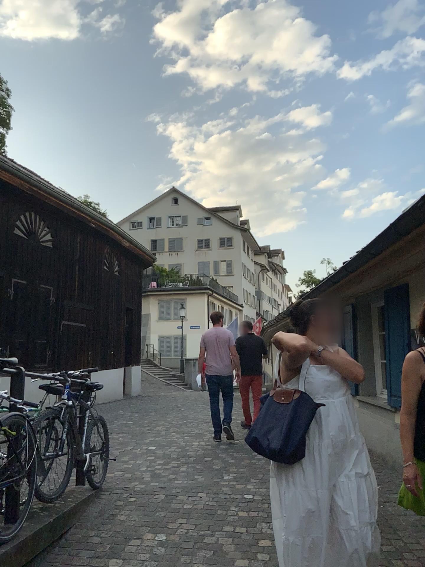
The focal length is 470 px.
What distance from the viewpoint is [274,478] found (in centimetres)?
232

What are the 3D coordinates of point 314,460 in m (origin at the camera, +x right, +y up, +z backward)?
(0.48, -0.86, -2.27)

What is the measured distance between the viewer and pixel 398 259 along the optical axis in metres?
4.57

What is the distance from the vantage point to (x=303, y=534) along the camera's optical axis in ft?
7.32

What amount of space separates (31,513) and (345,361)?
2.33m

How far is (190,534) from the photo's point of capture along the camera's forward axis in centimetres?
352

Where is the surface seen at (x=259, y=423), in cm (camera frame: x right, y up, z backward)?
(23, -72, -241)

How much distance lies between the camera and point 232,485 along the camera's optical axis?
453 cm

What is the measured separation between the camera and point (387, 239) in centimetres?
422

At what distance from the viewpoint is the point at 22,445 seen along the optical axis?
2.98 metres

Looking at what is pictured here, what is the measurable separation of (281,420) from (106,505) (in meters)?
2.47

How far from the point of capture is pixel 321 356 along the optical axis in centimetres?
240

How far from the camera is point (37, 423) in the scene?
132 inches

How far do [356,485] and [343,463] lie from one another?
0.11m

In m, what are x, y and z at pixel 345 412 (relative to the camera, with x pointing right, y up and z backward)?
(0.67, -0.66, -2.39)
